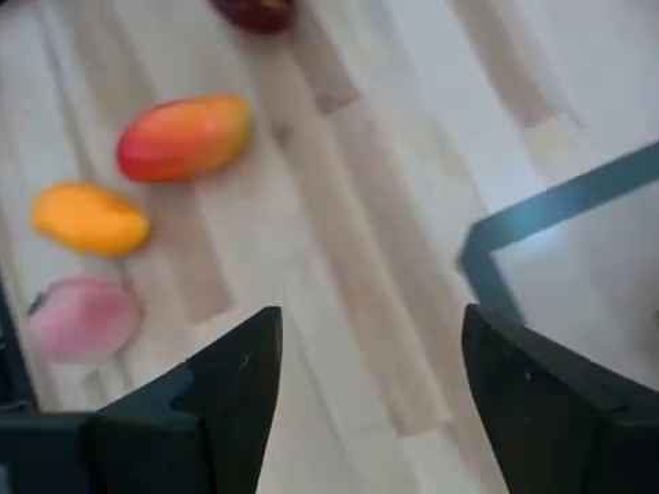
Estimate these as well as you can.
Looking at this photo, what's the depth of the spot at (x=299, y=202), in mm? 383 millimeters
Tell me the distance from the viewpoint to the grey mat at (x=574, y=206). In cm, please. 32.9 centimeters
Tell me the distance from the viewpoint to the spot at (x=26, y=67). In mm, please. 474 millimeters
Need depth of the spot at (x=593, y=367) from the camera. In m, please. 0.073 meters
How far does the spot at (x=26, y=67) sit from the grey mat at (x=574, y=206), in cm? 55.5 centimeters
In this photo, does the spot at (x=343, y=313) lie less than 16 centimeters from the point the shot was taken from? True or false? false
